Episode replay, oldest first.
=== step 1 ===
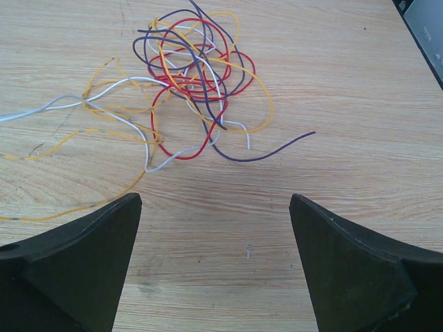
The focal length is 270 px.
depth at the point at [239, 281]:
19.0 centimeters.
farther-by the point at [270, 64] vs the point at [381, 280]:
23.7 centimeters.
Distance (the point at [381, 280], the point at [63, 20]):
38.7 centimeters.
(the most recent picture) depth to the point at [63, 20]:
31.3 centimeters.
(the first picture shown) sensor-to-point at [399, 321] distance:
6.5 centimeters.
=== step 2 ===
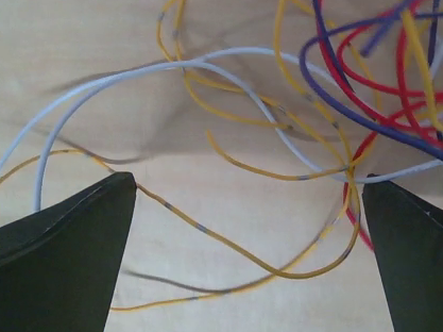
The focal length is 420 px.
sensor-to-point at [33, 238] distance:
8.9 centimeters.
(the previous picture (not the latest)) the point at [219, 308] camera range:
18.0 centimeters.
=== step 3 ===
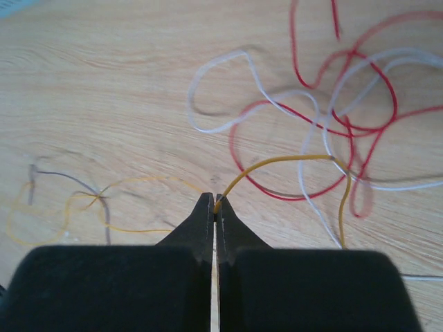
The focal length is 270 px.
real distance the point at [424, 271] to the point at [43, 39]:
49.4 centimeters.
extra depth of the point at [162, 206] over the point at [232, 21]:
7.2 centimeters.
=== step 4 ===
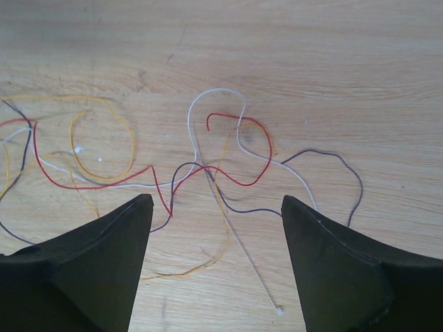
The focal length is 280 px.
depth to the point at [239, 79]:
35.2 centimeters.
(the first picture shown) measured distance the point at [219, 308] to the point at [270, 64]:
24.9 centimeters.
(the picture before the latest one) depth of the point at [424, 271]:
18.0 centimeters.
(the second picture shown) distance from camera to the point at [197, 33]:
15.0 centimeters.
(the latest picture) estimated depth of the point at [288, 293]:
31.6 centimeters.
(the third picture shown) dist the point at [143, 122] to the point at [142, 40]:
8.4 centimeters.
